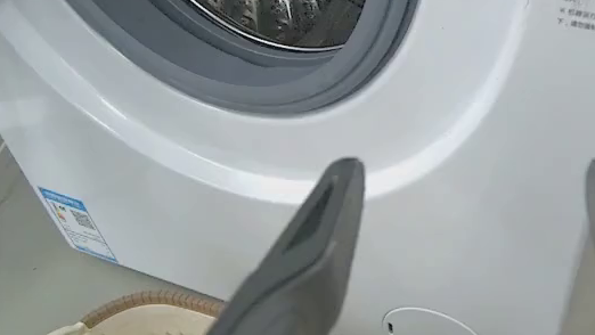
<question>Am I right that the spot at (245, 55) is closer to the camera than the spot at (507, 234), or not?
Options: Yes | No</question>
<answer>No</answer>
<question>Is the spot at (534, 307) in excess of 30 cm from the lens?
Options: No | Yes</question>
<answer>Yes</answer>
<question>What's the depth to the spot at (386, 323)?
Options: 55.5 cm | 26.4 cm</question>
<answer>55.5 cm</answer>
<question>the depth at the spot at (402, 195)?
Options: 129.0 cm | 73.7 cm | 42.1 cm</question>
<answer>42.1 cm</answer>
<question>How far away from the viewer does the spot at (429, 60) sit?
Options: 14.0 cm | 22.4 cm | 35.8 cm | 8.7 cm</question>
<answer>35.8 cm</answer>
